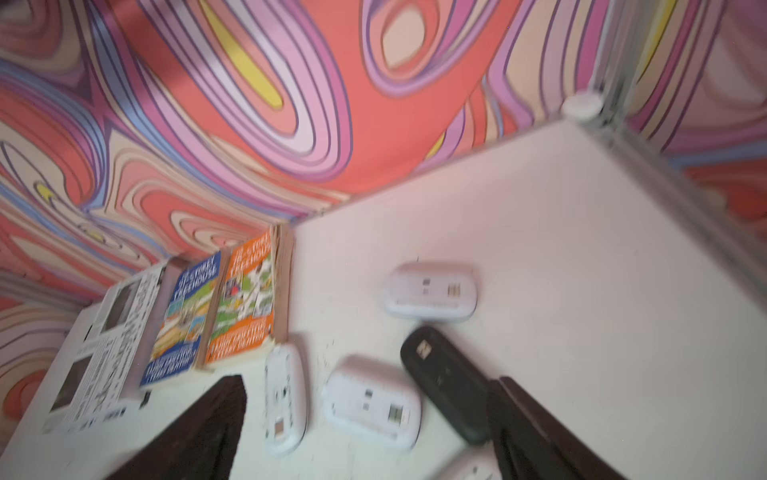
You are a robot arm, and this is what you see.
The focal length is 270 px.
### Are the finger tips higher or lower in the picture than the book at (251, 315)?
In the picture, the finger tips appear lower than the book at (251, 315).

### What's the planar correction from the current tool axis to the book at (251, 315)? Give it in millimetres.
Move 179 millimetres to the left and 186 millimetres down.

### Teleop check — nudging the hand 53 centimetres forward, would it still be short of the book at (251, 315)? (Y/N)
N

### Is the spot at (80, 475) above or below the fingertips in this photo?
In the photo, the spot at (80, 475) is below the fingertips.

